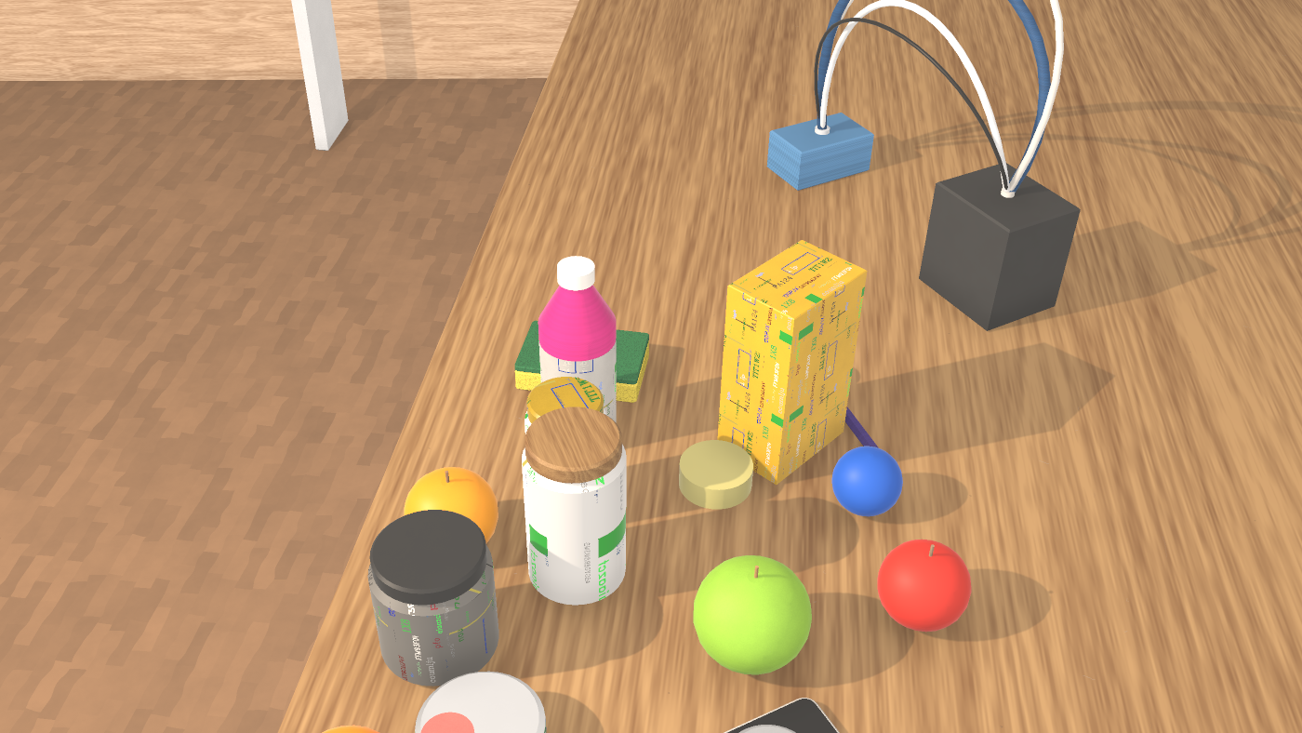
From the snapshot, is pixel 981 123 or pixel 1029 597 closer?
pixel 1029 597

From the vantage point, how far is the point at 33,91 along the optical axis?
11.022ft

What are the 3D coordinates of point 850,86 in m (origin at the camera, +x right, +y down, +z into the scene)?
(0.267, -0.375, 1.657)

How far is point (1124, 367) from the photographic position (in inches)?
46.39

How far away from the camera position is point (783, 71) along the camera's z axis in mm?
1690

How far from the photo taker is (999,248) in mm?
1167

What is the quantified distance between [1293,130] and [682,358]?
3.046ft

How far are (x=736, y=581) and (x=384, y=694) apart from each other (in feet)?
0.85

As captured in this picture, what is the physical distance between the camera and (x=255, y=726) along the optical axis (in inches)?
69.76

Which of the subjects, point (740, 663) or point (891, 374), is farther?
point (891, 374)

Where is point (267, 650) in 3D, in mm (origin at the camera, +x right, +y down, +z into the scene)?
(-581, 431, 1879)

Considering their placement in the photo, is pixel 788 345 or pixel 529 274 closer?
pixel 788 345

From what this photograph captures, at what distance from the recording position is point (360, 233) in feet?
9.24

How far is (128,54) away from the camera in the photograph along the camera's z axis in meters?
3.38

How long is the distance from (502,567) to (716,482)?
186mm

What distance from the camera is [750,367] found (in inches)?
39.25

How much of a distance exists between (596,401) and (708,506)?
0.471 ft

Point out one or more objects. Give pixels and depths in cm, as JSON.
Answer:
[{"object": "box", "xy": [790, 356], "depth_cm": 95.8}, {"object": "cylinder", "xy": [715, 474], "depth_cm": 101.9}]
